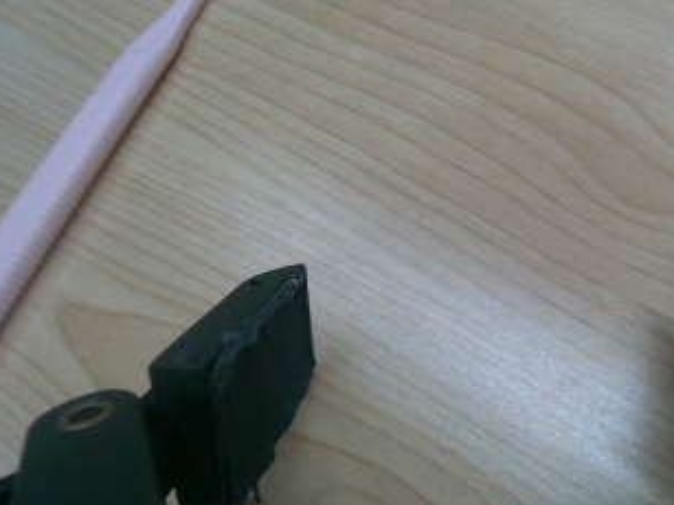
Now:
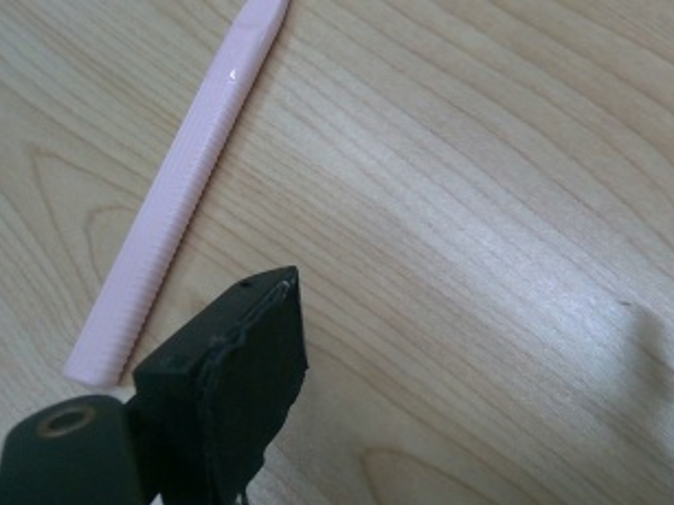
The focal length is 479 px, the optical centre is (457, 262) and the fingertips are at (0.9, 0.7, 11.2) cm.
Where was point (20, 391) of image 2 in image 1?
out of view
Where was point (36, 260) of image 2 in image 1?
out of view
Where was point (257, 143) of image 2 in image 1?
[145, 152]
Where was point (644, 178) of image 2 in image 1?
[523, 147]
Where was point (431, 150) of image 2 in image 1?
[320, 143]
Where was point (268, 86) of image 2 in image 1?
[160, 104]
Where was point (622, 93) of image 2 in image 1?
[496, 82]
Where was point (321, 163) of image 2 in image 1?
[210, 164]
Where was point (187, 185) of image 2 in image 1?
[64, 186]
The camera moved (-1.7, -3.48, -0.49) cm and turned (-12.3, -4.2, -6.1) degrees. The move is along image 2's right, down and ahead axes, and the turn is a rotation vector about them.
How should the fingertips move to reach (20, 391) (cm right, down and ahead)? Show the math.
In image 1: out of view, so can't triangulate
Depth ≈ 11.9 cm
Right of the camera = (x - centre x) * depth / focal length = (20 - 457) * 11.9 / 479 = -10.9 cm
Down from the camera = (y - centre y) * depth / focal length = (391 - 262) * 11.9 / 479 = 3.2 cm
Offset = (right, down, depth) - fingertips = (-10.9, 3.2, 11.9) - (0.9, 0.7, 11.2) = (-11.8, 2.5, 0.7) cm
Would closing now pinch that exact spot? no
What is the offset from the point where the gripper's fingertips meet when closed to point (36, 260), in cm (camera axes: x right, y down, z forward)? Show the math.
In image 1: out of view, so can't triangulate
Depth ≈ 12.8 cm
Right of the camera ≈ -11.4 cm
Down from the camera ≈ -0.1 cm
Offset = (right, down, depth) - fingertips = (-11.4, -0.1, 12.8) - (0.9, 0.7, 11.2) = (-12.3, -0.8, 1.6) cm
Would closing now pinch that exact spot? no
